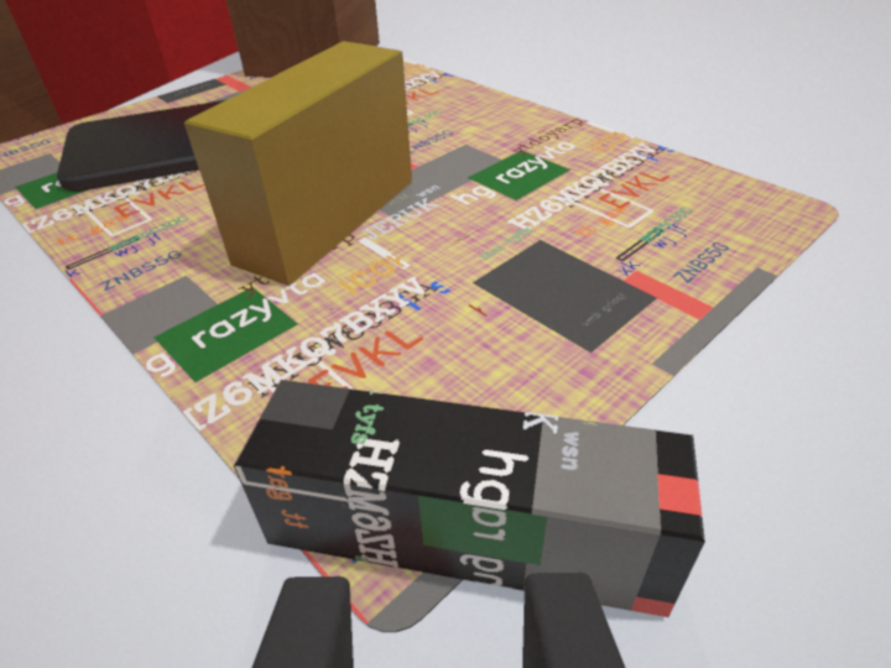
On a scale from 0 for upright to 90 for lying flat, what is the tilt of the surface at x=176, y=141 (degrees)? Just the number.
90
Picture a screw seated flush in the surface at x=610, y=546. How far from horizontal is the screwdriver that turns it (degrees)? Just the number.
0
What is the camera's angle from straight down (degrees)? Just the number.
48
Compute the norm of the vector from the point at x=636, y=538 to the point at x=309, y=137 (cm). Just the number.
17.4
